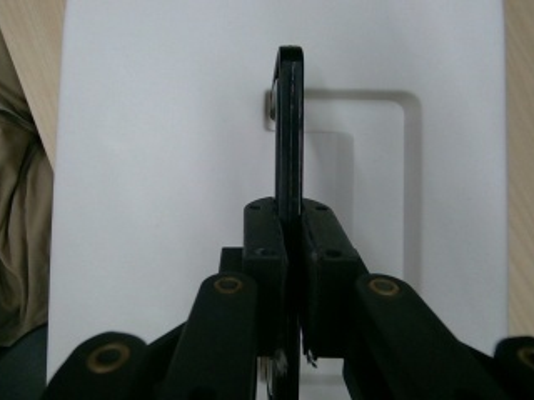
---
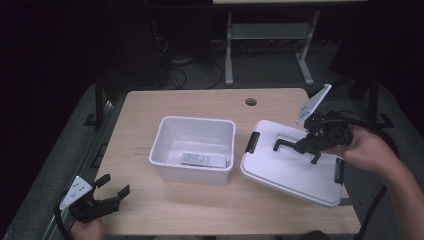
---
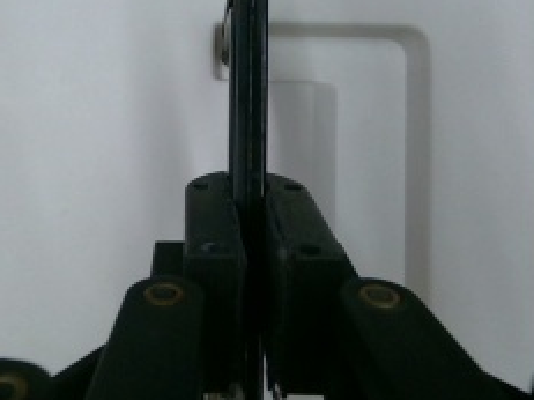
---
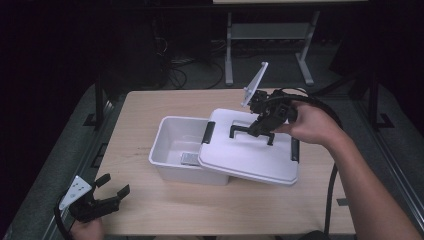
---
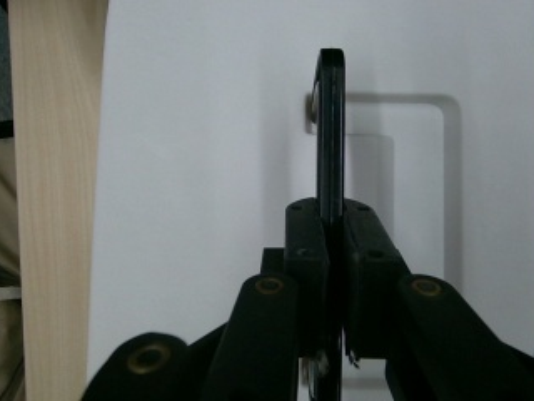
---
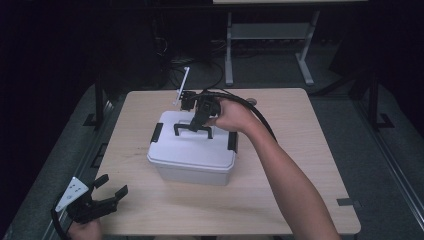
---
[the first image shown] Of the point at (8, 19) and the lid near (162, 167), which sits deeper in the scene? the point at (8, 19)
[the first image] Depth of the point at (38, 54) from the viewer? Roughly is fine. 30 cm
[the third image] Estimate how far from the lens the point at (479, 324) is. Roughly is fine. 15 cm
